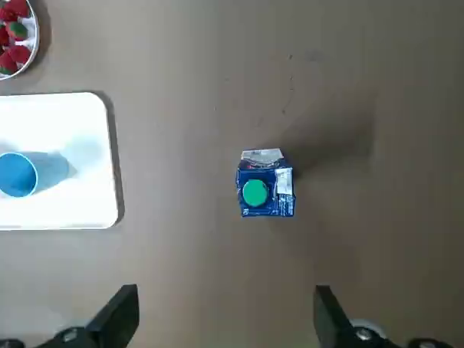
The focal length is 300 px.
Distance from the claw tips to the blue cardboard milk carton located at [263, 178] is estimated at 242 millimetres.
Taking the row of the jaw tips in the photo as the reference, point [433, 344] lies below it.
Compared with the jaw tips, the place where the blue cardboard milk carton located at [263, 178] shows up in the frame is higher.
